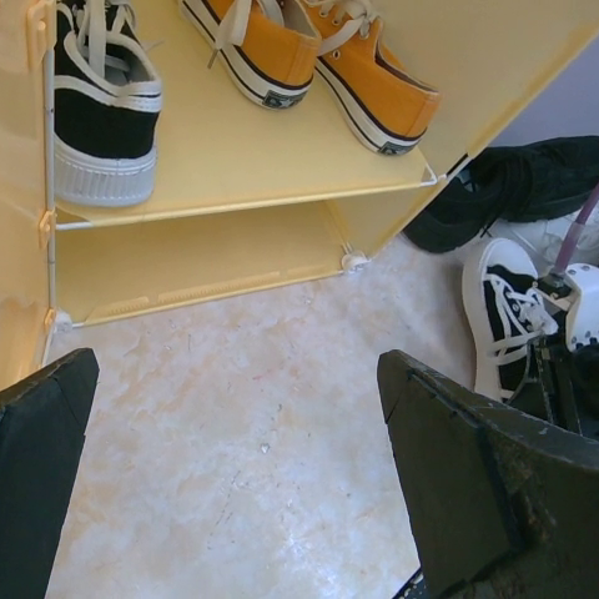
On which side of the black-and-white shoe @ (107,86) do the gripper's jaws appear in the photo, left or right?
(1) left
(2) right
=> (2) right
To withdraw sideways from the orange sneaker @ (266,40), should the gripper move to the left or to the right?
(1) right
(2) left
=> (2) left
